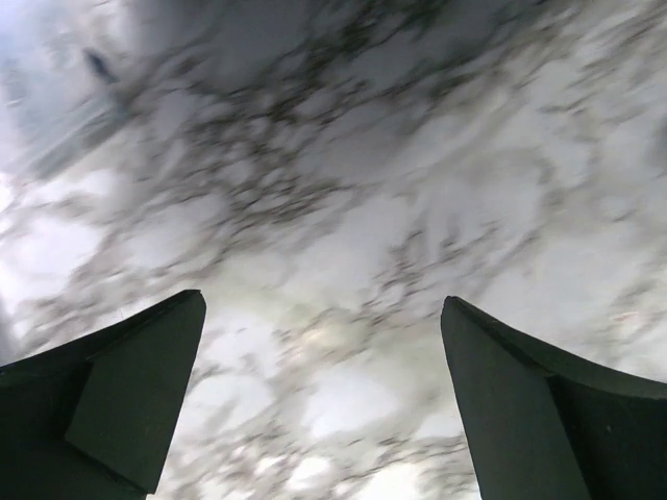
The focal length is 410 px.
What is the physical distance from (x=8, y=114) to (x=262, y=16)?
0.945 ft

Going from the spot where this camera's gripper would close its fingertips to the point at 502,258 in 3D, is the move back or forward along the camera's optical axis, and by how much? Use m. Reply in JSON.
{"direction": "forward", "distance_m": 0.157}

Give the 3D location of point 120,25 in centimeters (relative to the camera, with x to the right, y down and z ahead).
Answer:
(-22.6, -24.0, 42.2)

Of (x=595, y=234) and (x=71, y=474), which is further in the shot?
(x=595, y=234)

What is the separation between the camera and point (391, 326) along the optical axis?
321 mm

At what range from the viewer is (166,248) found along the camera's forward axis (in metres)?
0.379

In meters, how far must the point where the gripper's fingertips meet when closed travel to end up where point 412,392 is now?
0.195

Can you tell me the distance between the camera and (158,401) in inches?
4.40

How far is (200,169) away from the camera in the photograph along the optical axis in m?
0.379

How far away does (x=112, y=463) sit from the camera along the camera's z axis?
89 mm

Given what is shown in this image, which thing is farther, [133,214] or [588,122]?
[133,214]

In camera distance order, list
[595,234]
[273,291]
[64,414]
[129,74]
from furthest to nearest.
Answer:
[129,74] → [273,291] → [595,234] → [64,414]

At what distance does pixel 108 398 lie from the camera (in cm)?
8.7

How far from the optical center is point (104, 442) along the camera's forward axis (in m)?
0.086

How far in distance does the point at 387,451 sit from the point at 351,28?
0.355 meters

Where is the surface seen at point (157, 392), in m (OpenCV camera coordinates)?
(-0.049, 0.037, 0.111)

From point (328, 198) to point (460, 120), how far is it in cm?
12.3

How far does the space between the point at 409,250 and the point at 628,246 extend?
0.155m

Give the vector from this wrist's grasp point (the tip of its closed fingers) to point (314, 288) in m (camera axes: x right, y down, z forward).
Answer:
(-0.012, 0.009, 0.191)

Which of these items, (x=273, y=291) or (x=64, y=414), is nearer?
(x=64, y=414)

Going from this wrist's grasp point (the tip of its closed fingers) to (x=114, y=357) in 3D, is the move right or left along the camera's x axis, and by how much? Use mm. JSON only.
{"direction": "left", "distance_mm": 42}

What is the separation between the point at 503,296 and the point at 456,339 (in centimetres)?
19.0

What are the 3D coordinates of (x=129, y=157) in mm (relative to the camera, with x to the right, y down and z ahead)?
(-204, -96, 400)

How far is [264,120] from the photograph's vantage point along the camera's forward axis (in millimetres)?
368

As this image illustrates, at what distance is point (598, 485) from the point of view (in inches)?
2.53

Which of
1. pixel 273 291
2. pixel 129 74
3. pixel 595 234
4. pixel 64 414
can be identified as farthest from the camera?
pixel 129 74

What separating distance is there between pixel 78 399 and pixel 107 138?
405mm
